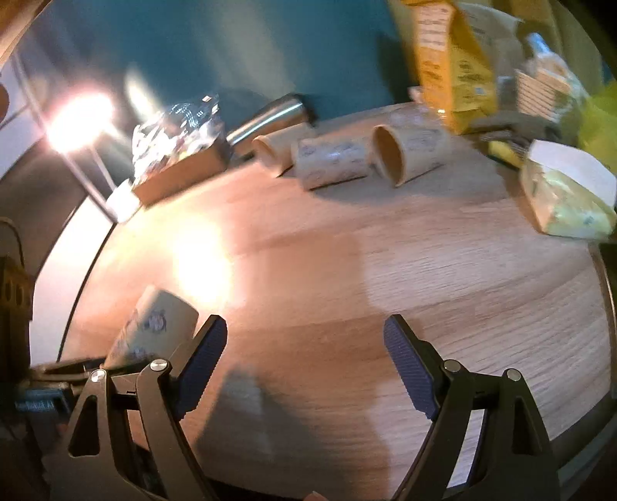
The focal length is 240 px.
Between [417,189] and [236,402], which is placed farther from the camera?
[417,189]

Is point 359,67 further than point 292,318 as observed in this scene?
Yes

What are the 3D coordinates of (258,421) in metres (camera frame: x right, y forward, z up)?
(-0.037, 0.155, -0.135)

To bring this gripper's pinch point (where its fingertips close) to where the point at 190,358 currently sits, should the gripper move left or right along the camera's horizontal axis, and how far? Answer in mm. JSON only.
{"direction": "left", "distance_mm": 46}

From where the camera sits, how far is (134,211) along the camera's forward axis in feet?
1.680

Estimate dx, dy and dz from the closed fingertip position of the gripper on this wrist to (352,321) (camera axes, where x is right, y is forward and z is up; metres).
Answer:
(0.038, 0.058, -0.019)

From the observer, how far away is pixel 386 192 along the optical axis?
265 millimetres

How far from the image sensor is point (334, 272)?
223mm

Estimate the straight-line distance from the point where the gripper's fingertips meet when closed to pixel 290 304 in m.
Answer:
0.089

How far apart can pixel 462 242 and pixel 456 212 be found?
0.136 ft

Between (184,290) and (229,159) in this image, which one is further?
(229,159)

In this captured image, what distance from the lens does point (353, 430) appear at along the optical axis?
0.434 feet

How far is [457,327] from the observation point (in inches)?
5.93

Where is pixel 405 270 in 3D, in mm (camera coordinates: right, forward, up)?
(89, 198, -15)

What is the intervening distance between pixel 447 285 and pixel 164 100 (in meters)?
0.630

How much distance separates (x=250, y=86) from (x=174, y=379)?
55.8 centimetres

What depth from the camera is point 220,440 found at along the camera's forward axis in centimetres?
14.9

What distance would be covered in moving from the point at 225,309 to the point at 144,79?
54.1 centimetres

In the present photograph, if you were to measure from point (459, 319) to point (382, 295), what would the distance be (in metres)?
0.070

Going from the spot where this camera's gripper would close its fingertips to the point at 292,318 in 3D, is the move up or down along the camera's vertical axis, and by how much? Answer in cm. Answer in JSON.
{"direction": "down", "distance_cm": 2.2}

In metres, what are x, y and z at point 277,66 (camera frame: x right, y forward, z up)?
(-0.059, 0.388, 0.395)

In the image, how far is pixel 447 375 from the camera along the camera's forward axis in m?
0.066

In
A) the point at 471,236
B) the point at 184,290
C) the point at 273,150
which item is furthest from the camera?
the point at 273,150

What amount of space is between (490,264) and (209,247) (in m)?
0.331

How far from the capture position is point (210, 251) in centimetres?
30.5

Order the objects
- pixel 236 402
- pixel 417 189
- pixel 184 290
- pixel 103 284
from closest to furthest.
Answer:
1. pixel 236 402
2. pixel 417 189
3. pixel 184 290
4. pixel 103 284

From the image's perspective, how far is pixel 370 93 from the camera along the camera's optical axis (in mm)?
426
